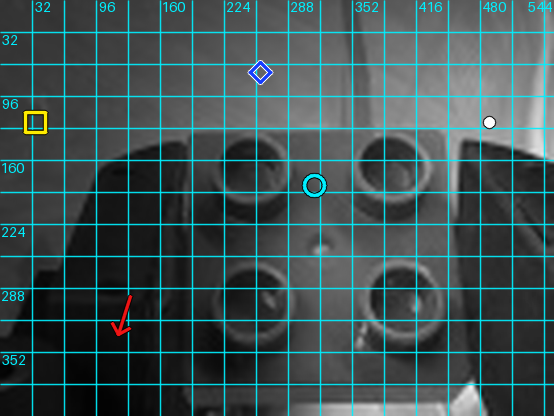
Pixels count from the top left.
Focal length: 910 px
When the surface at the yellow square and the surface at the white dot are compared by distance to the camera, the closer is the surface at the white dot.
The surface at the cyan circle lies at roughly 0.116 meters from the camera.
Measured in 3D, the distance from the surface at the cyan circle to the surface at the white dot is 0.138 meters.
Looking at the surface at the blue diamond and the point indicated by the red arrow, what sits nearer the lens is the point indicated by the red arrow.
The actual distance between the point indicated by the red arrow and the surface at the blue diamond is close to 0.399 meters.
